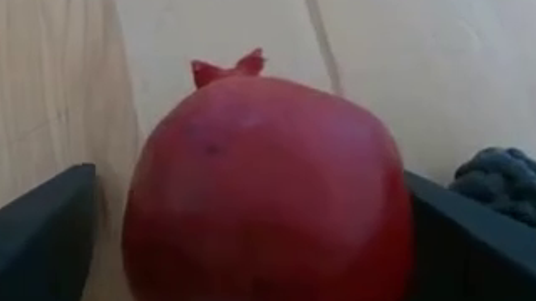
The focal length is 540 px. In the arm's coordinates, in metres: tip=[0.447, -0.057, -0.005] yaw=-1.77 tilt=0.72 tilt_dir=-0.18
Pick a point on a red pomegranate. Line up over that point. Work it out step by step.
Red pomegranate: at (265, 226)
Going straight down, the gripper lands at: (242, 188)
Offset right in the image ≈ 0.000 m
Offset up in the image ≈ -0.013 m
Image right, in the arm's axes = (cos(yaw), sin(yaw)) = (cos(-1.77), sin(-1.77)) = (-0.198, -0.980)
Image up, in the arm's axes = (-sin(yaw), cos(yaw)) = (0.980, -0.198)
Move = offset right × image right + offset up × image up = 0.000 × (-0.198, -0.980) + (-0.013) × (0.980, -0.198) = (-0.013, 0.003) m
New position = tip + move = (0.447, -0.057) + (-0.013, 0.003) = (0.434, -0.054) m
Distance to move = √((-0.013)² + 0.003²) = 0.013 m
Lined up already (within 0.02 m)? 0.013 < 0.02, so yes
